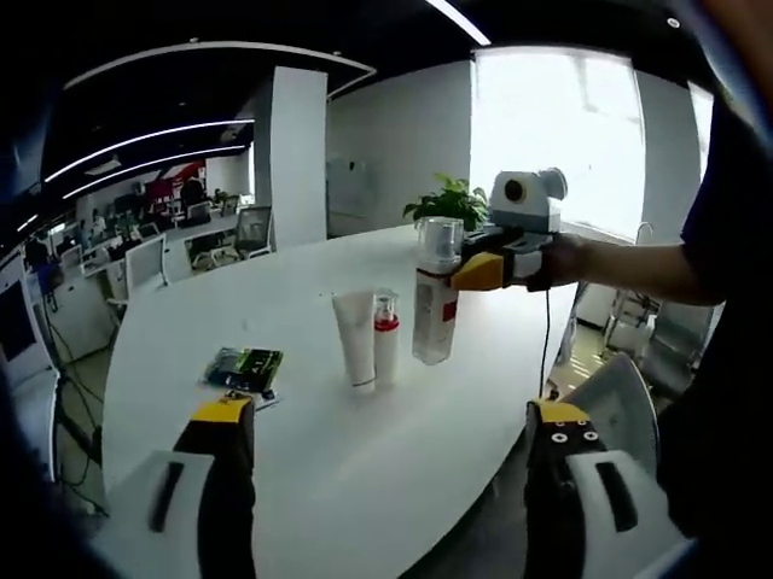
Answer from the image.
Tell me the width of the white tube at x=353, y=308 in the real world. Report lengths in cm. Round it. 5 centimetres.
